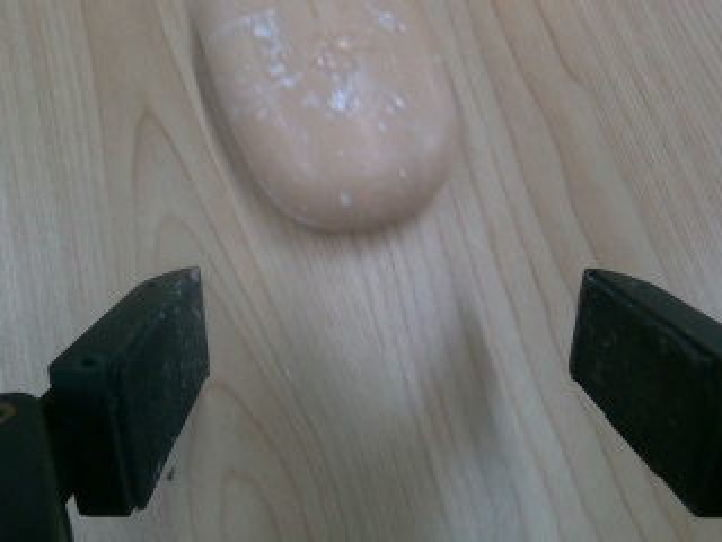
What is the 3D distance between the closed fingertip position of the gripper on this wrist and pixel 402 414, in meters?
0.033

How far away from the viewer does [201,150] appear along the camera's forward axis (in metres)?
0.134

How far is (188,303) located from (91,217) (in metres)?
0.058

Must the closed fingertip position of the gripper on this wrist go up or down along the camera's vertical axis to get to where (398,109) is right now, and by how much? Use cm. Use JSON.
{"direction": "up", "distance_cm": 4.4}

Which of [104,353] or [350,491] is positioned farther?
[350,491]

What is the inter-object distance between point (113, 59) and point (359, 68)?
0.242 ft

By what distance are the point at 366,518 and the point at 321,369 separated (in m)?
0.037

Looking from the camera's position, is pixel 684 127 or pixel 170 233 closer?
pixel 170 233

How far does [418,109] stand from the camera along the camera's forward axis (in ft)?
0.383

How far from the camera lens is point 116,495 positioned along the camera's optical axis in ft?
0.215

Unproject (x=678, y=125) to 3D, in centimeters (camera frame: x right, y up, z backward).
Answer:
(10.1, 4.6, -15.7)

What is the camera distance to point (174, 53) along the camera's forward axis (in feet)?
0.457

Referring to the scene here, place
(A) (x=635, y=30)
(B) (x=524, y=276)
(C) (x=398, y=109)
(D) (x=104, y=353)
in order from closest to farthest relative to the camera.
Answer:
(D) (x=104, y=353), (C) (x=398, y=109), (B) (x=524, y=276), (A) (x=635, y=30)

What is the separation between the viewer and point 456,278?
0.443 feet

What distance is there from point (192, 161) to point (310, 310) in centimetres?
5.2

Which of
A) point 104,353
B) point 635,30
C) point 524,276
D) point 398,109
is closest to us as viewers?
point 104,353

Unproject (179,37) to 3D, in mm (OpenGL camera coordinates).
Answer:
(-53, 68, -141)

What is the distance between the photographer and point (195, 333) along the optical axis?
91 mm

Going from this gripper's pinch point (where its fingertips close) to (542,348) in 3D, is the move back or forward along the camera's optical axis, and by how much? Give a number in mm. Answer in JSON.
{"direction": "forward", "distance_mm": 21}

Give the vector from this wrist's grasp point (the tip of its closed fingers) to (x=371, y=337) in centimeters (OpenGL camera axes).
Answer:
(-0.4, -1.1, -1.6)

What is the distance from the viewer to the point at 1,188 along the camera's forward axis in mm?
124

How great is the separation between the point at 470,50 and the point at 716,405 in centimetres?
12.4

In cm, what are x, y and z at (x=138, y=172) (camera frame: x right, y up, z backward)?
(-6.0, 2.6, -13.0)

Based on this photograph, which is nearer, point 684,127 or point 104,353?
point 104,353

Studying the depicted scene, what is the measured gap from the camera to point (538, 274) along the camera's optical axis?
13.9cm

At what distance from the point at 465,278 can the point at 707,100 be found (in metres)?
0.104

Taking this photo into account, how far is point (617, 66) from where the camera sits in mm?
159
